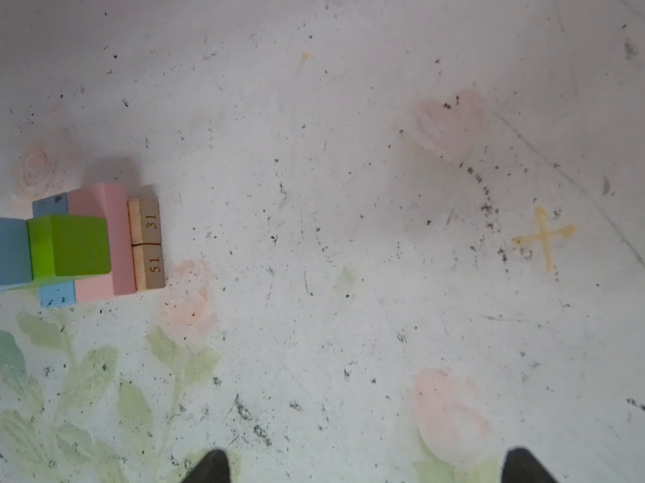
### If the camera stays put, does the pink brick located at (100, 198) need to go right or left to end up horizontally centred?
right

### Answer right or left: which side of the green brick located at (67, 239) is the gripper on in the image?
right

